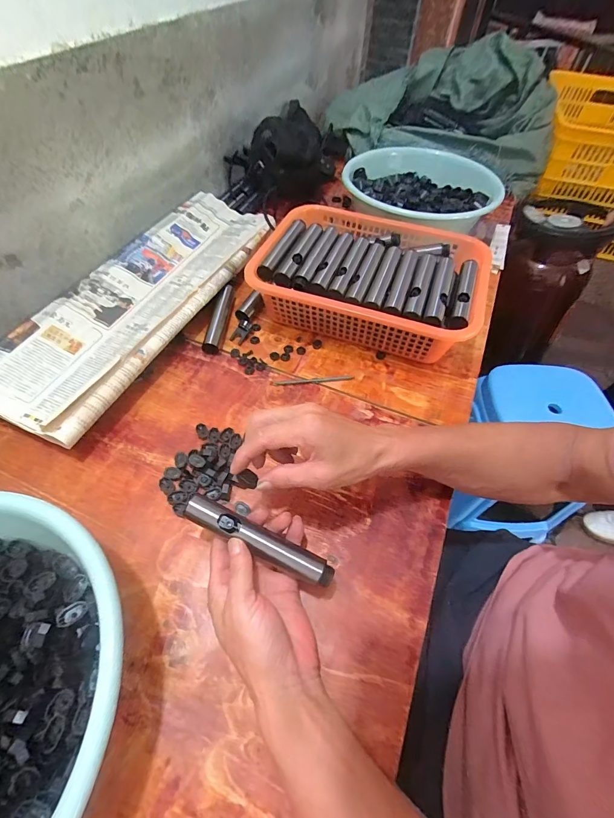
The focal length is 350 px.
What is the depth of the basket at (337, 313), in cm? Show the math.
Opposite edges: (248, 260), (486, 313)
Actual span ≈ 38.9 cm
Span in the image = sqrt((486 - 248)^2 + (313 - 260)^2) = 244 px
Depth = focal length * actual span / span in the image = 350 * 38.9 / 244 = 55.8 cm
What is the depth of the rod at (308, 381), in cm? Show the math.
Opposite edges: (273, 383), (354, 378)
Actual span ≈ 11.8 cm
Span in the image = sqrt((354 - 273)^2 + (383 - 378)^2) = 81 px
Depth = focal length * actual span / span in the image = 350 * 11.8 / 81 = 51.0 cm
